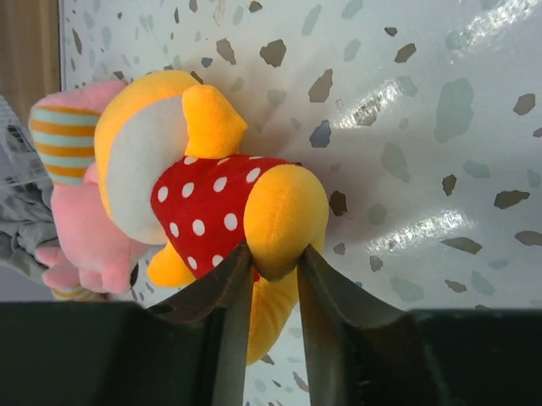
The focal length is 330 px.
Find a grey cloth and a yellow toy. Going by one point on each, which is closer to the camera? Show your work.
Grey cloth: at (27, 226), depth ≈ 53.7 cm
Yellow toy: at (179, 188), depth ≈ 17.1 cm
Comparison: 17.1 < 53.7
Closer: yellow toy
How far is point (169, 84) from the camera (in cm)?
18.9
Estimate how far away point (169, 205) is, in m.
0.173
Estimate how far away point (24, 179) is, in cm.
54.7
